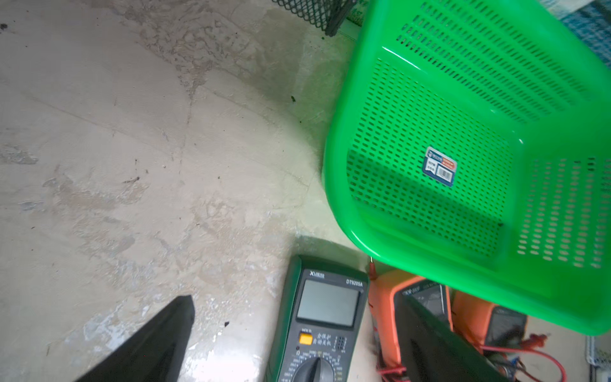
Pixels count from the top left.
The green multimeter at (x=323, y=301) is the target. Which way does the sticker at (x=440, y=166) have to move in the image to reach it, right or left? Left
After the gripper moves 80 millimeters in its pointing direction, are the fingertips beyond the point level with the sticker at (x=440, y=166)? No
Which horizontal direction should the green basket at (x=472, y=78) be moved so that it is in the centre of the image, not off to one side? Left
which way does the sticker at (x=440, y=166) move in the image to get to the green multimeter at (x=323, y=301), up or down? Down
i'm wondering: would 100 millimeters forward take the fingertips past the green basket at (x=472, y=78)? No
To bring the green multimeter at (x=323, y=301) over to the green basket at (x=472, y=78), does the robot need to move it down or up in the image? Up
